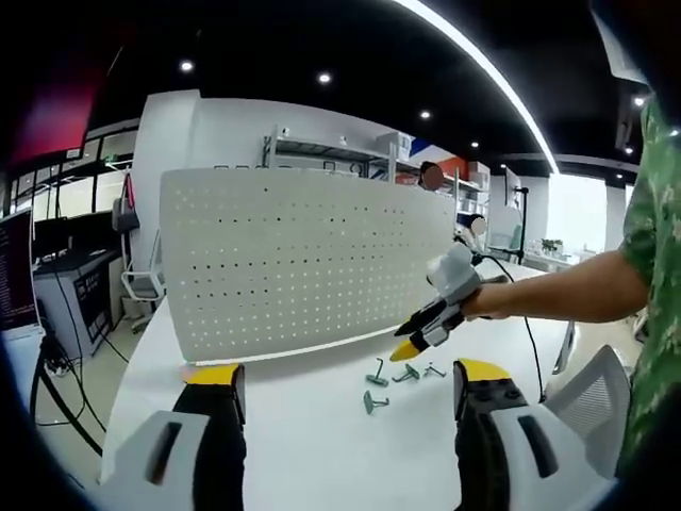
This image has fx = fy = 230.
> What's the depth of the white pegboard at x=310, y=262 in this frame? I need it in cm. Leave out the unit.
42.5
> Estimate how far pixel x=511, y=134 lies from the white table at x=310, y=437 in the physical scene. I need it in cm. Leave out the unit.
490.1
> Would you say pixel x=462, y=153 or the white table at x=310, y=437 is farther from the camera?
pixel x=462, y=153
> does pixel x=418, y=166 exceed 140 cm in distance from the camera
Yes
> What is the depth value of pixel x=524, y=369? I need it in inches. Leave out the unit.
13.8
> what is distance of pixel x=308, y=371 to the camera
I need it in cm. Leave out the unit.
39.8
